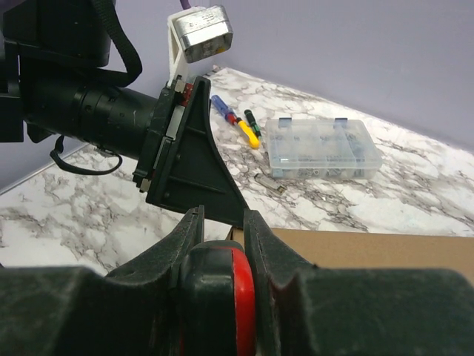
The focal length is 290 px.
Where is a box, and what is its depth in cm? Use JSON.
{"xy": [306, 148], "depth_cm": 53.3}
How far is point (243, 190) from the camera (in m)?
0.52
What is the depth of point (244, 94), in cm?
75.4
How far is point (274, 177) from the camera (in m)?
0.54
